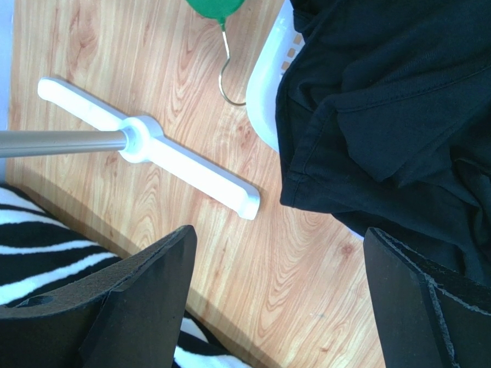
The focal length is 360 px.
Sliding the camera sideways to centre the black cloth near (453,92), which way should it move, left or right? right
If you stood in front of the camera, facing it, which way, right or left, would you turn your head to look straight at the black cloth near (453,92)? left
